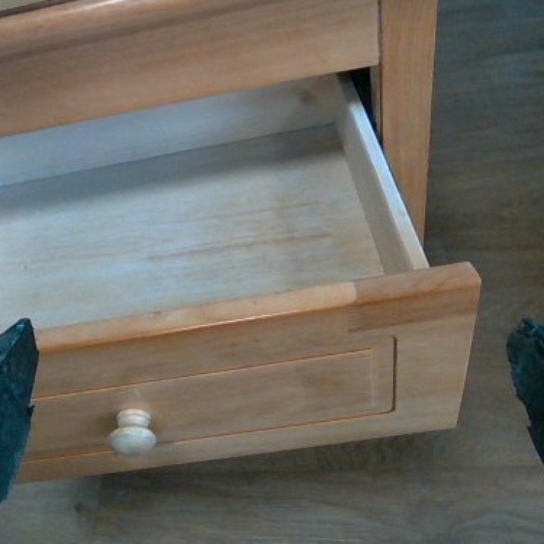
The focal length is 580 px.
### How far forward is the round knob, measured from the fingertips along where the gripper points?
0.124 metres.

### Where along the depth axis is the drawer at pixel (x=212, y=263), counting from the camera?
0.440 metres.

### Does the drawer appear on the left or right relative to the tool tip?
Left.

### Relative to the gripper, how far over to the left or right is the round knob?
0.052 metres to the left.

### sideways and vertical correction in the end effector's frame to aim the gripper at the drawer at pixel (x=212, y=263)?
0.011 metres to the left; 0.190 metres down.

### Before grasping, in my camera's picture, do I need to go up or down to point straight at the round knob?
Down.

